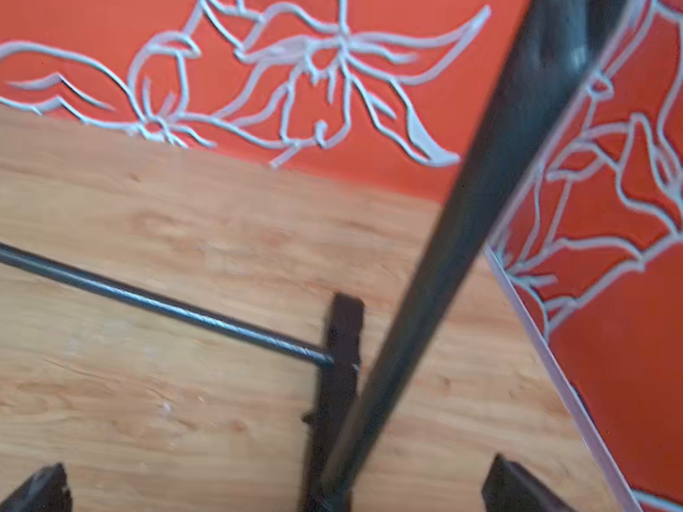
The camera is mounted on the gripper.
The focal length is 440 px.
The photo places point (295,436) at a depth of 281 millimetres.
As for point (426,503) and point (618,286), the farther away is point (618,286).
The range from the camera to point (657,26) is 446 millimetres.
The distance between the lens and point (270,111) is 536 millimetres.
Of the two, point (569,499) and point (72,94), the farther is point (72,94).
